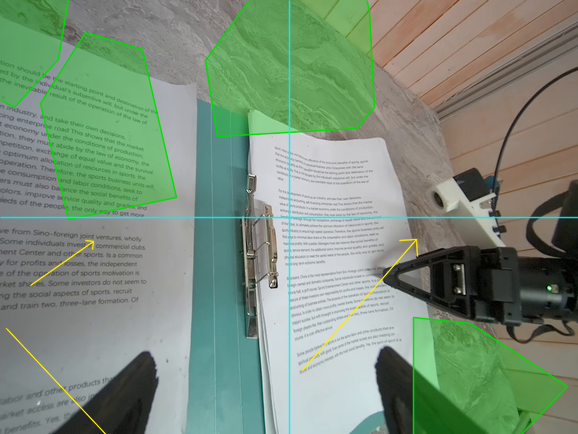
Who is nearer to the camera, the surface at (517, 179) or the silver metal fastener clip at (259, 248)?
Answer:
silver metal fastener clip at (259, 248)
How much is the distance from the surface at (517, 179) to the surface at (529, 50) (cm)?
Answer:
27.6
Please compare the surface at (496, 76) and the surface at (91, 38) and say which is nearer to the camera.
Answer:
surface at (91, 38)
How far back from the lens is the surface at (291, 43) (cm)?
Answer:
35.4
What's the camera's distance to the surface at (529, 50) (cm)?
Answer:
63.0
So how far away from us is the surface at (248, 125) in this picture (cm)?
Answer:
24.4
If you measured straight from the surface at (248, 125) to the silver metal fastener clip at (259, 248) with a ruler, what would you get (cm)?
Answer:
11.7
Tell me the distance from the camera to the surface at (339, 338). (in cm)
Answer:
26.4
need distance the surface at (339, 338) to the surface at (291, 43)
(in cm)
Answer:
36.7
